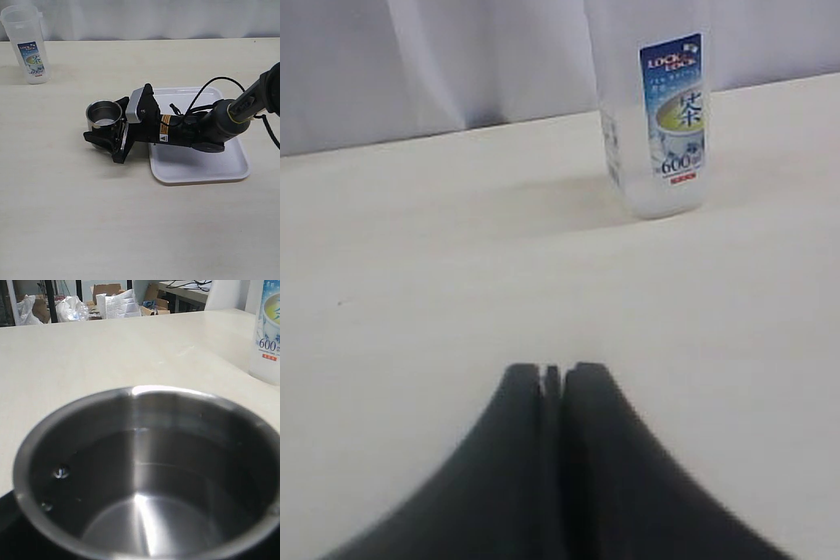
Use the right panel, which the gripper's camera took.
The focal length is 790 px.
Input: Answer this for the image: the surface at (375,164) closer to the camera than the jug located at (655,75)? True or false?
Output: false
Input: What's the camera depth reading for the surface at (458,357)?
Output: The camera depth at the surface at (458,357) is 43.0 centimeters.
Input: The surface at (453,354) — depth?
Output: In camera coordinates, the surface at (453,354) has a depth of 43.3 centimeters.
Input: how far the surface at (605,296) from the jug located at (655,75)
Output: Measured point to point, the surface at (605,296) and the jug located at (655,75) are 13.3 centimeters apart.
Input: Of the surface at (605,296) and the surface at (769,141), which sits deeper in the scene?
Output: Of the pair the surface at (605,296) and the surface at (769,141), the one farther out is the surface at (769,141).
Input: how far between the surface at (769,141) and the surface at (400,362)
Output: From the surface at (769,141) to the surface at (400,362) it is 32.5 centimeters.
Input: Which is closer to where the photo was taken from, the surface at (400,362) or the surface at (290,181)?
Output: Of the surface at (400,362) and the surface at (290,181), the shallower in depth is the surface at (400,362).
